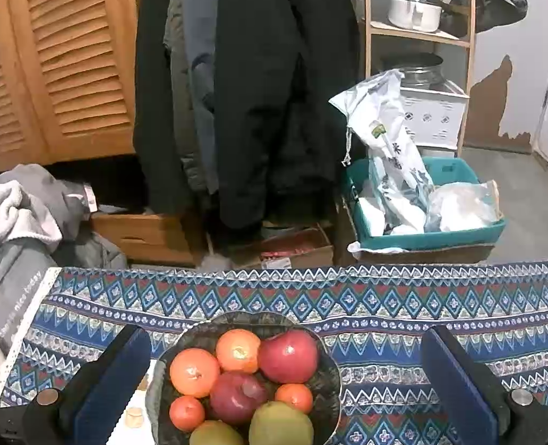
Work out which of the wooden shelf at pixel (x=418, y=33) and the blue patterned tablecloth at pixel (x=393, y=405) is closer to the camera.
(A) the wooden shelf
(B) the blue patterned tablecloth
B
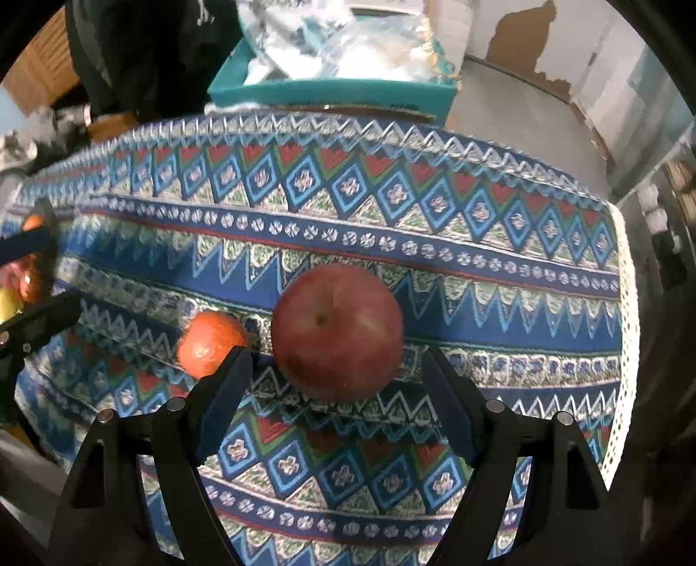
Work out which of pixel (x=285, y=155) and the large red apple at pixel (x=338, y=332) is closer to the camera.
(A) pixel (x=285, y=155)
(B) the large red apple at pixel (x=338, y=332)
B
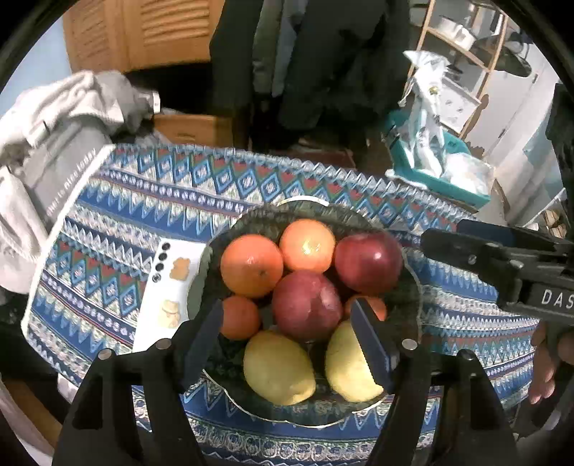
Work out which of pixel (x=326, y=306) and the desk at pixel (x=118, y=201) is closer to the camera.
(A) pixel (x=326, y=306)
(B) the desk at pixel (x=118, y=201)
A
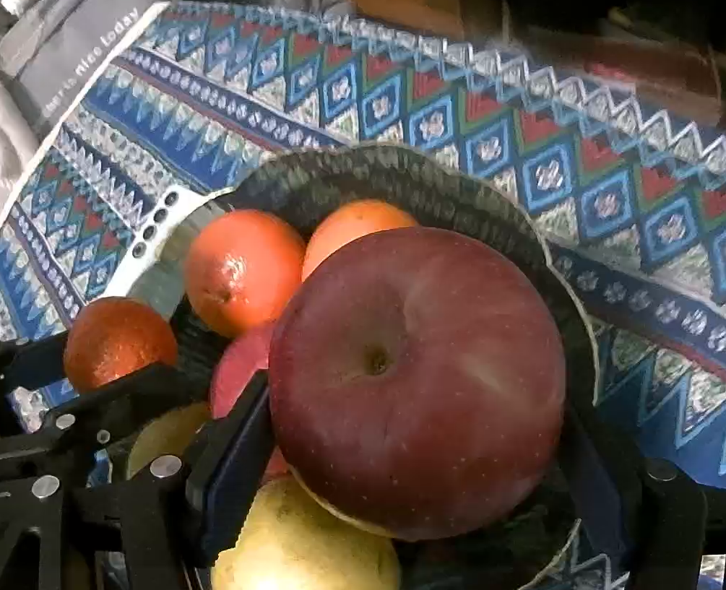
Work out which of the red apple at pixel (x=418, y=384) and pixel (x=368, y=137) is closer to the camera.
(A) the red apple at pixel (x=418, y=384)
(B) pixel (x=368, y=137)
A
